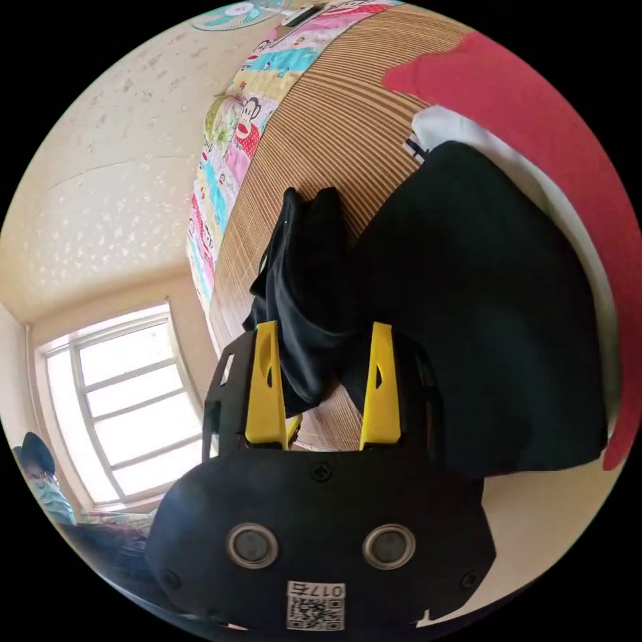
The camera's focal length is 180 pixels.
Pixel (168, 293) has a depth from the camera of one hundred fifty-eight centimetres.
The distance separating pixel (181, 229) and pixel (168, 293) is roughly seventy-six centimetres.
The estimated depth of pixel (181, 229) from the camera is one hundred nineteen centimetres.
The depth of pixel (192, 198) is one hundred centimetres.
The distance of pixel (190, 345) from pixel (186, 363) is about nineteen centimetres.
The camera sees pixel (180, 322) at a depth of one hundred sixty centimetres.
